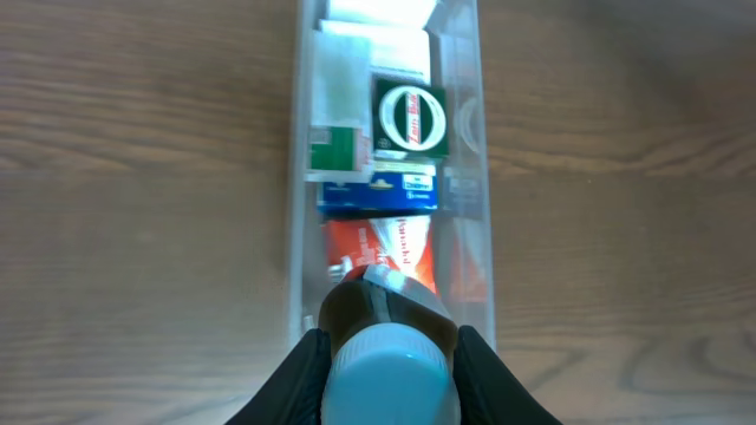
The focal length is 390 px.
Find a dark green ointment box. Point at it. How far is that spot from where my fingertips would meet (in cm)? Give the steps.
Where the fingertips would meet: at (377, 348), depth: about 9.5 cm
Dark green ointment box: at (410, 123), depth: about 30.9 cm
Forward = object depth - fingertip depth = 30.9 - 9.5 = 21.4 cm
Right of the fingertips: about 2.5 cm
Down from the fingertips: about -10.6 cm
Straight-line distance = sqrt(forward^2 + right^2 + down^2) = sqrt(21.4^2 + 2.5^2 + (-10.6)^2) = 24.0 cm
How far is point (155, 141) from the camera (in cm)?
31.4
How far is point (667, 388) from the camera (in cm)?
38.4
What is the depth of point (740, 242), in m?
0.443
